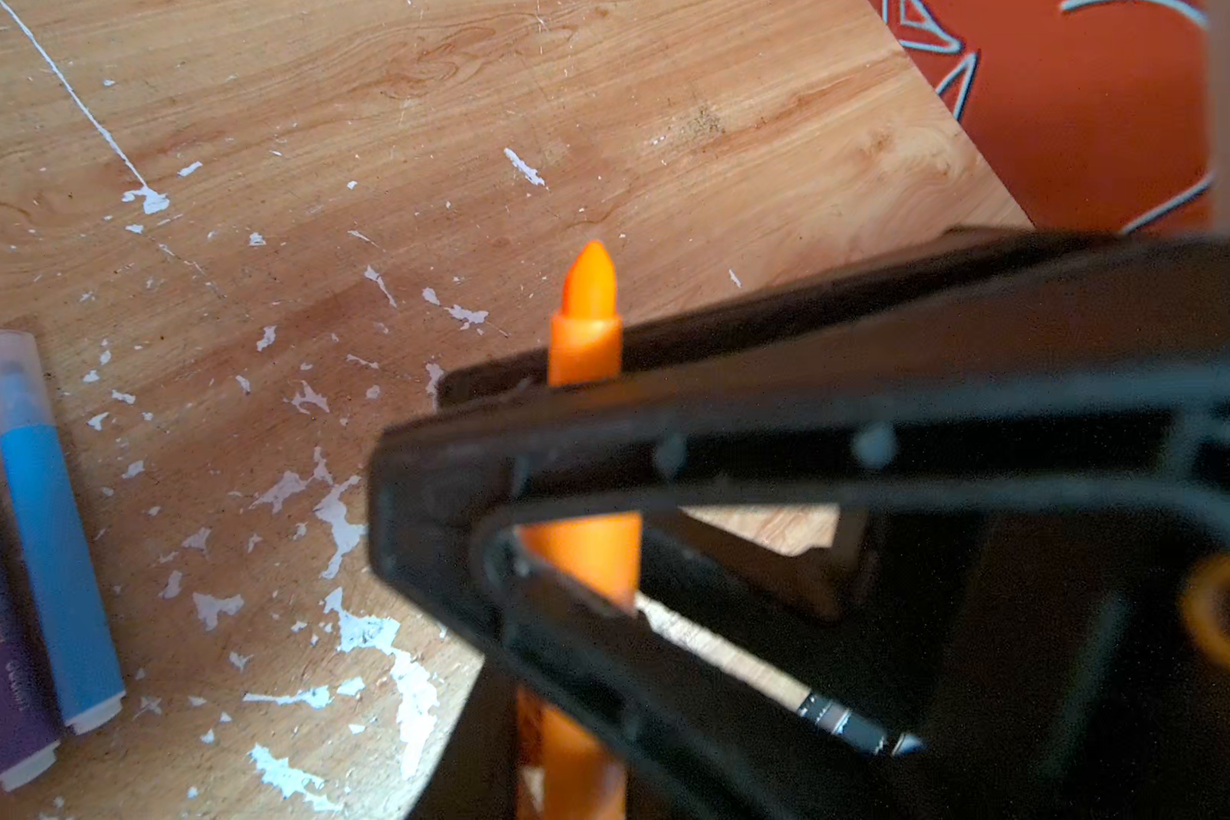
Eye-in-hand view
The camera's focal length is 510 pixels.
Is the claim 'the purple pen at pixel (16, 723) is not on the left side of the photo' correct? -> no
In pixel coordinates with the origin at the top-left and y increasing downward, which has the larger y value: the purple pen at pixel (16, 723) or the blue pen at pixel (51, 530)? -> the purple pen
